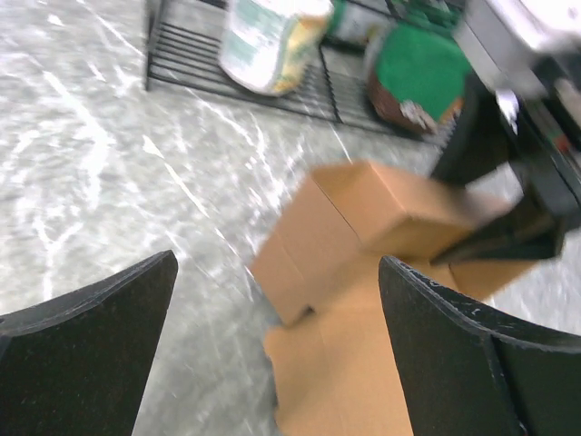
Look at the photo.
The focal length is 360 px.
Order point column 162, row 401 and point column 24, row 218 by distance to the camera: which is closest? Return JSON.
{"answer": "point column 162, row 401"}
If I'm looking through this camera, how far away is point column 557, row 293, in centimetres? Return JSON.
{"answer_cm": 40.0}
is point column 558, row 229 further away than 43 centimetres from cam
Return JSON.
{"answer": false}
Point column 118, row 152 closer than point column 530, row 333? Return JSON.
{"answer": false}
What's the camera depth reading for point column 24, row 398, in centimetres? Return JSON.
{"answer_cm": 6.7}
